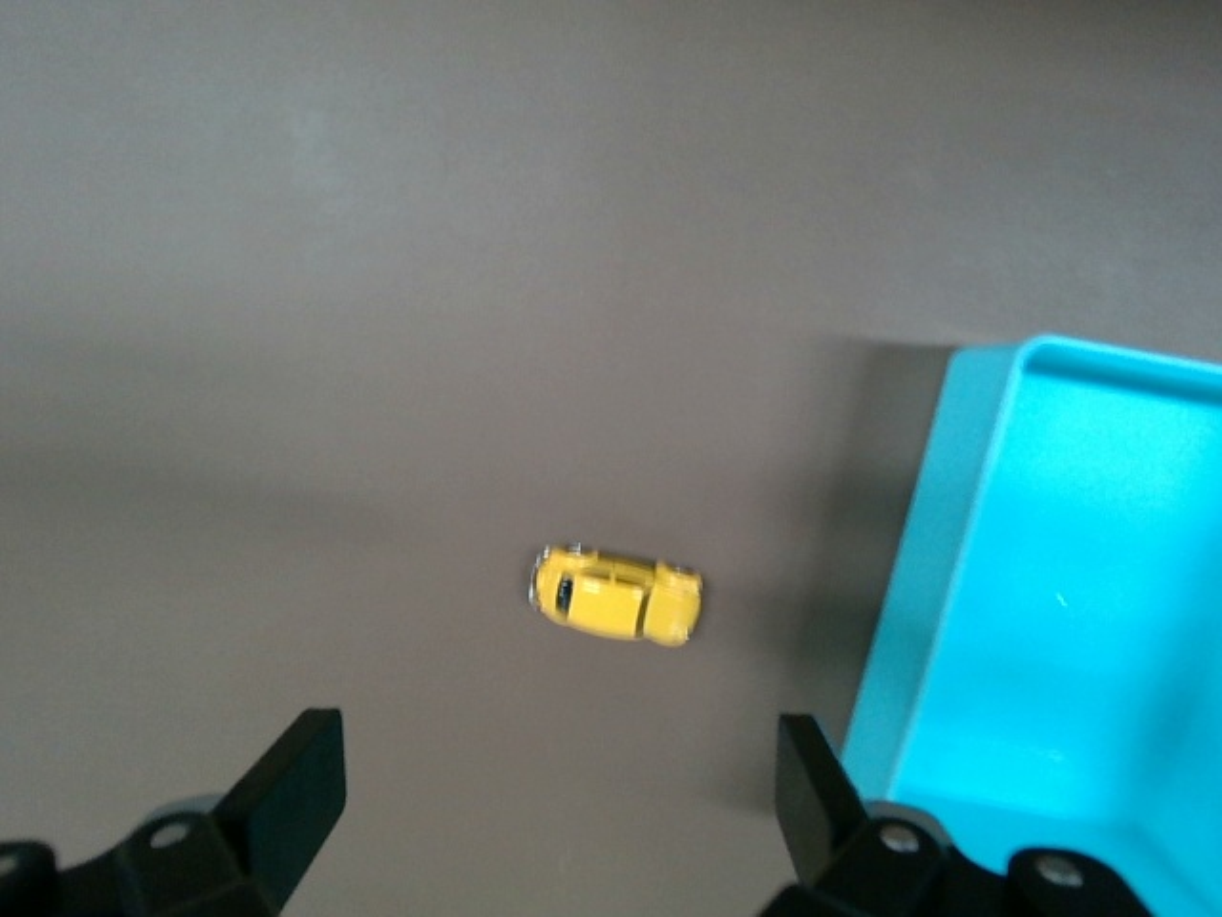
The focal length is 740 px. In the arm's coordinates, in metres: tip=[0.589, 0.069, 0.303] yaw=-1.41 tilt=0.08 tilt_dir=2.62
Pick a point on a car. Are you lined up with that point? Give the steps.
Car: at (604, 593)
Where the gripper would land: (618, 467)
Gap right in the picture ≈ -0.009 m
Gap up in the picture ≈ -0.072 m
Picture right, in the arm's axes = (cos(yaw), sin(yaw)) = (cos(-1.41), sin(-1.41)) = (0.160, -0.987)
Picture up, in the arm's axes = (-sin(yaw), cos(yaw)) = (0.987, 0.160)
Move = gap right × picture right + gap up × picture up = -0.009 × (0.160, -0.987) + (-0.072) × (0.987, 0.160) = (-0.073, -0.003) m
New position = tip + move = (0.589, 0.069) + (-0.073, -0.003) = (0.516, 0.066) m
Length of the move = √((-0.073)² + (-0.003)²) = 0.073 m
Lined up (within 0.02 m)? 0.073 ≥ 0.02, so no
